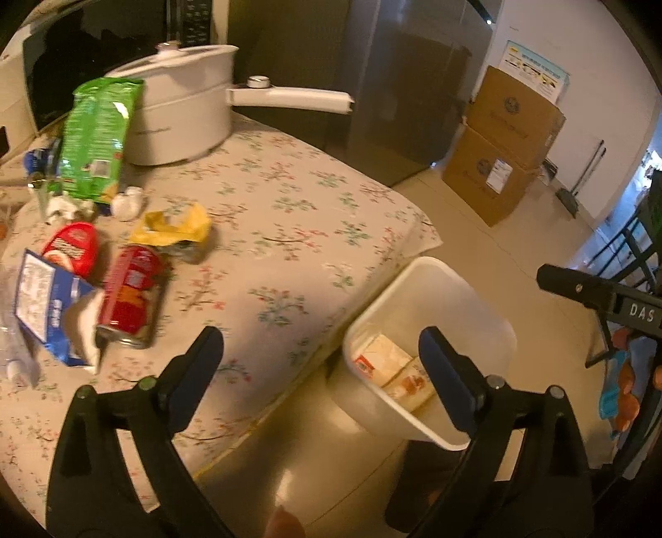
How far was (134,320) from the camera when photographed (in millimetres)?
163

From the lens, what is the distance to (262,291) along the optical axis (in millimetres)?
237

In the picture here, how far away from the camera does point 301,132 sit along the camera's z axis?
1.961ft

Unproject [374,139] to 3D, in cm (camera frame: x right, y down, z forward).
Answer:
(13.7, -30.6, 57.4)

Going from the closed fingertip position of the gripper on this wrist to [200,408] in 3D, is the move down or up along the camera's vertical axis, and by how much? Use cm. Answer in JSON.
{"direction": "down", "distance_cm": 8.2}

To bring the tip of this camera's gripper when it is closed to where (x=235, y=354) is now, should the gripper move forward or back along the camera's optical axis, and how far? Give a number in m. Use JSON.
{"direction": "forward", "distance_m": 0.066}

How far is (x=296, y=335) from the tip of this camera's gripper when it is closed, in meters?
0.094

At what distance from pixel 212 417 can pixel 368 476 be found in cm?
41.0

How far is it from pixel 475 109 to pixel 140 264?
1.140 metres

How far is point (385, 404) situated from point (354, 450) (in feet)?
0.872

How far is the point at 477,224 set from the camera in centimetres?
88.3

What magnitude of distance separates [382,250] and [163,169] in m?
0.356

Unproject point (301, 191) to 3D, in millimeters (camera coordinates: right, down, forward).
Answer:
(-26, -96, 338)

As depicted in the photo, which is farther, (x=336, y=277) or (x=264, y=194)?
(x=264, y=194)

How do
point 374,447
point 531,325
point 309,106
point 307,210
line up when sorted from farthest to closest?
point 531,325 → point 374,447 → point 309,106 → point 307,210

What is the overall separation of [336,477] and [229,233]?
1.574 feet

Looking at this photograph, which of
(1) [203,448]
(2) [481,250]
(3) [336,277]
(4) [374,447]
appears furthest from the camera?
(2) [481,250]

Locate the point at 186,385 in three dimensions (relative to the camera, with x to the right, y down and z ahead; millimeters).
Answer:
(-46, 42, 72)

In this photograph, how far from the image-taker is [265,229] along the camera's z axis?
0.940ft

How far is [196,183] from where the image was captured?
322 millimetres

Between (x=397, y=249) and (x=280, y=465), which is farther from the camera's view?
(x=280, y=465)

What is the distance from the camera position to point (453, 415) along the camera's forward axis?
69 mm

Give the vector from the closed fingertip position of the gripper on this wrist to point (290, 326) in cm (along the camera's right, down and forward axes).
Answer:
(-2.6, 2.2, 9.0)

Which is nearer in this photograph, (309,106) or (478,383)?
(478,383)

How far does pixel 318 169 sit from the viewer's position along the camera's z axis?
0.376 meters

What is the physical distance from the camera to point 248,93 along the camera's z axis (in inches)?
13.08

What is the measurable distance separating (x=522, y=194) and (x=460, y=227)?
0.406m
